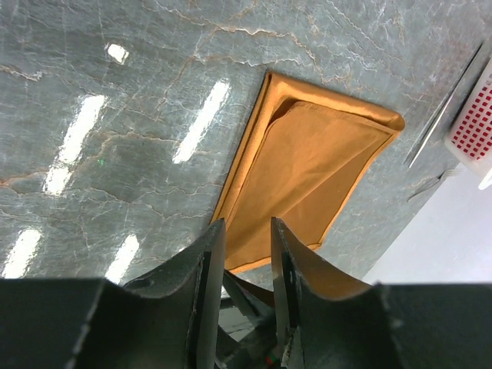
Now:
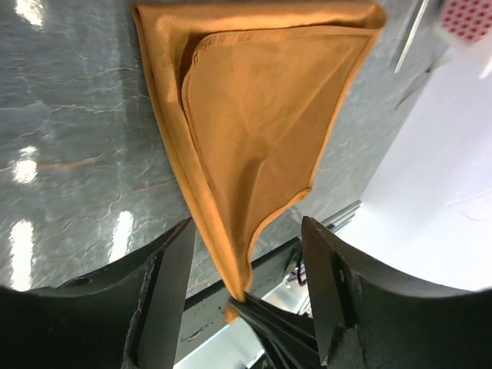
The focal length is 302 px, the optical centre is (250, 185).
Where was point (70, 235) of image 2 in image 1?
[169, 198]
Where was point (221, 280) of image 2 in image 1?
[231, 299]
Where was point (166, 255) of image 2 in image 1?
on the gripper
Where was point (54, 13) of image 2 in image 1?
[227, 69]
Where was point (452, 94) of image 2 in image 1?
[459, 203]
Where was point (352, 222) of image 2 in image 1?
hidden
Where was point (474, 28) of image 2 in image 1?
[476, 149]
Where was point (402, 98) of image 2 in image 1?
[413, 193]
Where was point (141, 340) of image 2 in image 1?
on the gripper
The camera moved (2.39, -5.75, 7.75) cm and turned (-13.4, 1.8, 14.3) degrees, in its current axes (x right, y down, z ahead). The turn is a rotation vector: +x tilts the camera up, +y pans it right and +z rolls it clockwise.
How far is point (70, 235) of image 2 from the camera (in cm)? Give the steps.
Match in image 1: (169, 198)
Lens distortion: small
Corrected for the turn = (169, 198) rotated by (13.4, -1.8, -14.3) degrees = (155, 149)
Shift in y = 149 - 235 = -86 px
Pixels from centre = 149 - 185 = -36 px
Depth = (focal length * move down - pixels from centre * move ahead) / shift = (302 * (-5.75) - (-36) * 7.75) / (-86) = (-1736.5 - (-279)) / (-86) = -1457.5 / (-86) = 16.9 cm
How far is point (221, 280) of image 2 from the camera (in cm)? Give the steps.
Match in image 1: (231, 299)
Lens distortion: small
Corrected for the turn = (231, 299) rotated by (13.4, -1.8, -14.3) degrees = (242, 227)
Shift in y = 227 - 280 = -53 px
Pixels from centre = 227 - 185 = 42 px
Depth = (focal length * move down - pixels from centre * move ahead) / shift = (302 * (-5.75) - 42 * 7.75) / (-53) = (-1736.5 - 325.5) / (-53) = -2062 / (-53) = 38.9 cm
